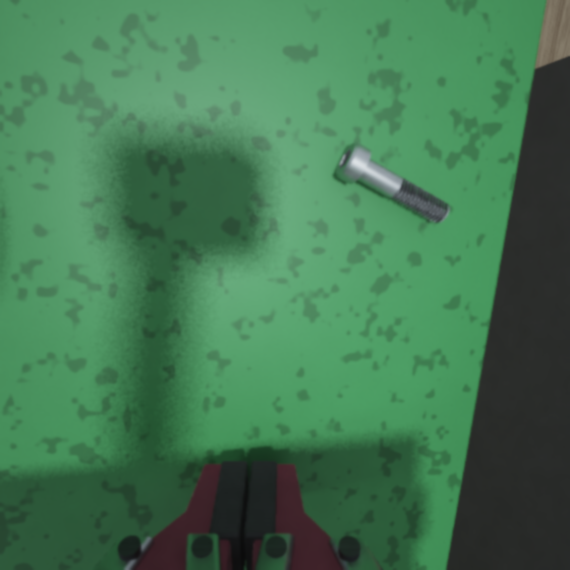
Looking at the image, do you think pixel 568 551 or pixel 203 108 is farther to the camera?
pixel 568 551

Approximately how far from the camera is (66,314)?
0.331ft

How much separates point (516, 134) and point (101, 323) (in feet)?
0.389

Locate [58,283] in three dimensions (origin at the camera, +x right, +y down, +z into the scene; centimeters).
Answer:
(-5.3, 0.0, 9.9)

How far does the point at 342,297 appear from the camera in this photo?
0.114 meters

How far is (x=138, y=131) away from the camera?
0.096 meters

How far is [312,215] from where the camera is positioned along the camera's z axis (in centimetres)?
10.8

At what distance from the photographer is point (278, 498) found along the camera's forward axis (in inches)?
3.99

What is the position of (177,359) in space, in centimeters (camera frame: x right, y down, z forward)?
(-2.7, 1.9, 10.8)

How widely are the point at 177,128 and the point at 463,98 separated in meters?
0.073

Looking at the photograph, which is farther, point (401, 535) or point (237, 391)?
point (401, 535)

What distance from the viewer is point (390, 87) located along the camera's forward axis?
0.346 feet

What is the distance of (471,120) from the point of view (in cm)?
11.1

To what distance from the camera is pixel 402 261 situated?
11.5cm

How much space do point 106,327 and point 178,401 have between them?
27 mm

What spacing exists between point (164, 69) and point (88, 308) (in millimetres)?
58

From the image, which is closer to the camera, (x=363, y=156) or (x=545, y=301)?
(x=363, y=156)
